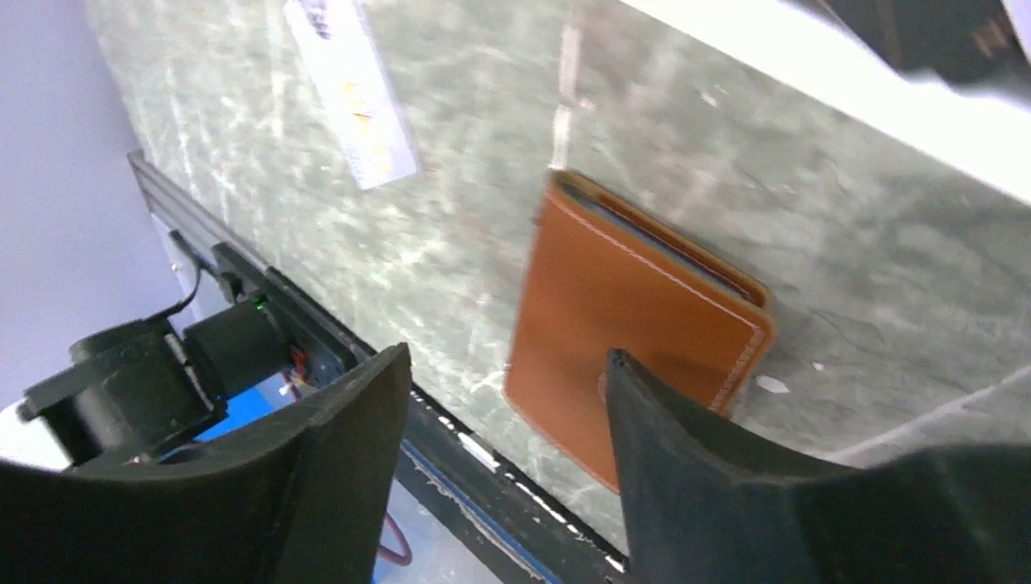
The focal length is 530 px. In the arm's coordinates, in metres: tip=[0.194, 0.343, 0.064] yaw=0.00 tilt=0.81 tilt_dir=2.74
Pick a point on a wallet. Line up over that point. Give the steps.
Wallet: at (627, 288)
Where the gripper would land: (579, 306)
Error right in the picture ≈ 0.016 m
Error up in the picture ≈ 0.014 m
Picture right, in the arm's axes = (cos(yaw), sin(yaw)) = (cos(0.00), sin(0.00)) = (1.000, 0.000)
Picture up, in the arm's axes = (-sin(yaw), cos(yaw)) = (0.000, 1.000)
Move = error right × picture right + error up × picture up = 0.016 × (1.000, 0.000) + 0.014 × (0.000, 1.000) = (0.016, 0.014) m
Goal = tip + move = (0.194, 0.343) + (0.016, 0.014) = (0.210, 0.357) m
Length of the move = √(0.016² + 0.014²) = 0.021 m
Already lined up (within 0.02 m)? 0.021 ≥ 0.02, so no
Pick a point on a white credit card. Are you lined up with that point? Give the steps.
White credit card: at (362, 139)
Where the gripper would land: (579, 306)
Error right in the picture ≈ -0.134 m
Error up in the picture ≈ 0.024 m
Picture right, in the arm's axes = (cos(yaw), sin(yaw)) = (cos(0.00), sin(0.00)) = (1.000, 0.000)
Picture up, in the arm's axes = (-sin(yaw), cos(yaw)) = (0.000, 1.000)
Move = error right × picture right + error up × picture up = -0.134 × (1.000, 0.000) + 0.024 × (0.000, 1.000) = (-0.134, 0.024) m
Goal = tip + move = (0.194, 0.343) + (-0.134, 0.024) = (0.060, 0.367) m
Length of the move = √((-0.134)² + 0.024²) = 0.136 m
Lined up (within 0.02 m)? 0.136 ≥ 0.02, so no
